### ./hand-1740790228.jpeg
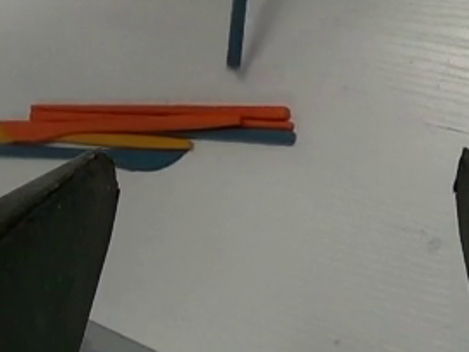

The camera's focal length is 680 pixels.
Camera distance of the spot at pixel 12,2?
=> about 18.8 inches
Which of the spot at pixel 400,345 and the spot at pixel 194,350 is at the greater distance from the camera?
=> the spot at pixel 194,350
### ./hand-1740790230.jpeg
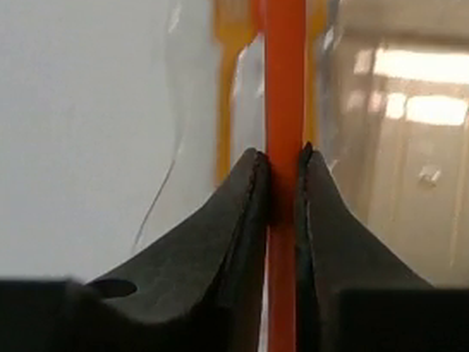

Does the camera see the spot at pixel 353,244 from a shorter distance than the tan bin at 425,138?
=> yes
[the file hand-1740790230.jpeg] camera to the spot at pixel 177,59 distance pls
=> about 15.3 inches
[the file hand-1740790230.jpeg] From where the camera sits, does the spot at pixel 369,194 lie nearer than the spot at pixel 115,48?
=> yes
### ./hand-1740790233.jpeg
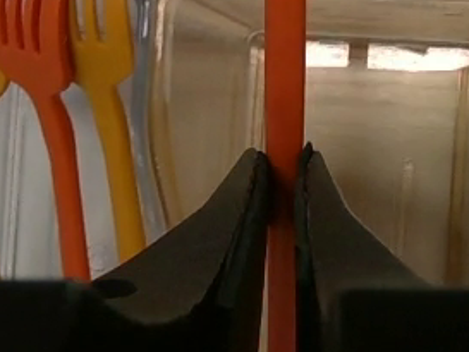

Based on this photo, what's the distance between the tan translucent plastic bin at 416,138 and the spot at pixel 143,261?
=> about 5.0 inches
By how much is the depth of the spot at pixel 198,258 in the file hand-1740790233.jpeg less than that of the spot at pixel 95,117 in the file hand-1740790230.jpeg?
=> 12.6 inches
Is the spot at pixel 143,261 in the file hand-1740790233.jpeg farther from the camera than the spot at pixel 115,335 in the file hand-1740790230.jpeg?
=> yes
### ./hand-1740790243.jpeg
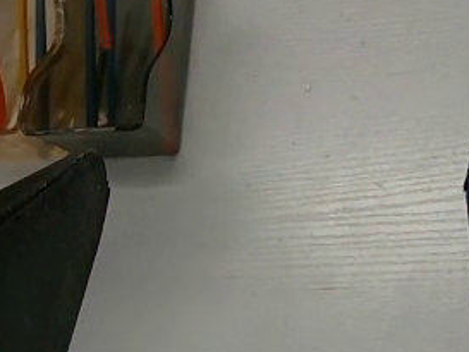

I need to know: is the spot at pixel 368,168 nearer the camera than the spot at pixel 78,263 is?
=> no
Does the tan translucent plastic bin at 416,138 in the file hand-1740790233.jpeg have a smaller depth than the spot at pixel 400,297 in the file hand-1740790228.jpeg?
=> yes
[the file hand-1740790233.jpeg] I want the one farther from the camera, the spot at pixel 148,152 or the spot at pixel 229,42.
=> the spot at pixel 229,42
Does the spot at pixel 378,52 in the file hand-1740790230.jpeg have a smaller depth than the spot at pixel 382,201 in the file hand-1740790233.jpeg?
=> no
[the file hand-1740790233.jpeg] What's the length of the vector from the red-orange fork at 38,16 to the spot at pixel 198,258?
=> about 3.4 inches
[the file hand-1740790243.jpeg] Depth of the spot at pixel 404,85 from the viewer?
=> about 16.3 inches
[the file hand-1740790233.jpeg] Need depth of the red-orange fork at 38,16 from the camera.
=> about 6.0 inches
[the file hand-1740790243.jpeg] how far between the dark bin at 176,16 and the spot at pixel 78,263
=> about 12.8 inches
